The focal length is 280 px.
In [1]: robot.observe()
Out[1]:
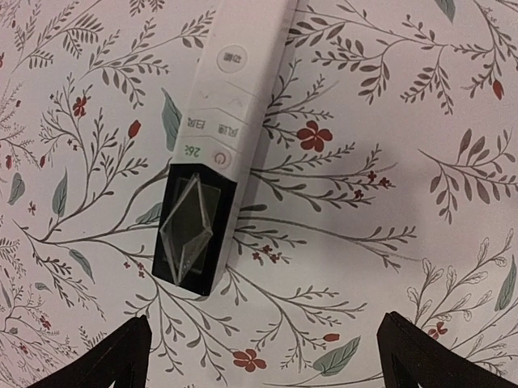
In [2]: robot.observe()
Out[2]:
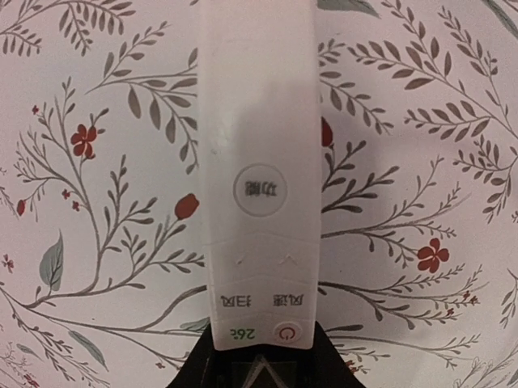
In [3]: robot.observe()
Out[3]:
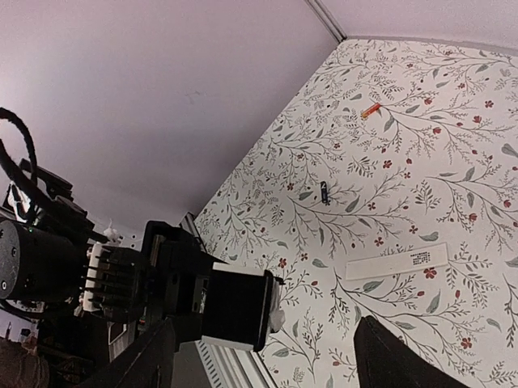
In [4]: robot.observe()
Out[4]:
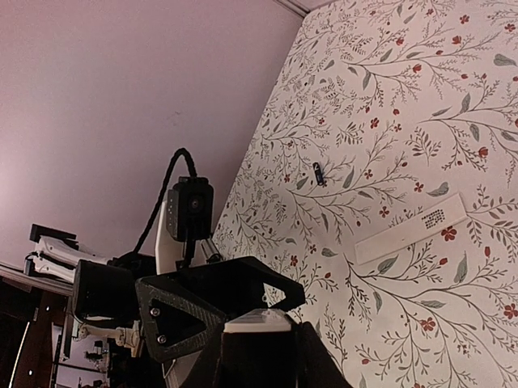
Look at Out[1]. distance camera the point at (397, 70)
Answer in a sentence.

The point at (397, 70) sits about 110 mm away.

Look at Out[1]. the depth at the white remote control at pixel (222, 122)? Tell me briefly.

Somewhere near 100 mm.

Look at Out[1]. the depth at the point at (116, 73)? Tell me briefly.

Depth: 133 mm.

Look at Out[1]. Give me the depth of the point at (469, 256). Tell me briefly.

Roughly 113 mm.

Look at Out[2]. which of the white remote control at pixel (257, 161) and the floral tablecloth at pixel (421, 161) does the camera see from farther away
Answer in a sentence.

It's the floral tablecloth.

